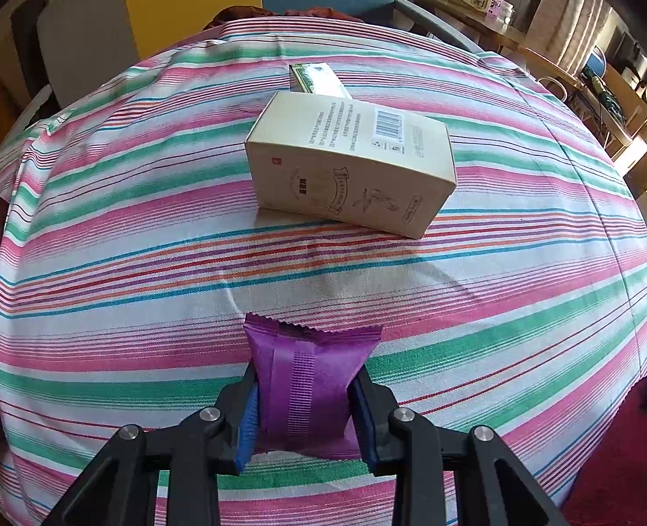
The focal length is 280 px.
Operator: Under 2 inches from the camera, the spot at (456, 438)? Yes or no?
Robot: No
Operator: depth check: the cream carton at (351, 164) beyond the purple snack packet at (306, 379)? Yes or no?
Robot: Yes
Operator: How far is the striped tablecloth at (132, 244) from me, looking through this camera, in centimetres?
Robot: Roughly 14.2 centimetres
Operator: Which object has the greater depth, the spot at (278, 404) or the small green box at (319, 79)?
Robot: The small green box at (319, 79)
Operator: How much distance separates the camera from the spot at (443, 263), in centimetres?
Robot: Roughly 14.9 centimetres
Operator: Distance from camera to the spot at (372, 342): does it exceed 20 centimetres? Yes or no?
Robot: No
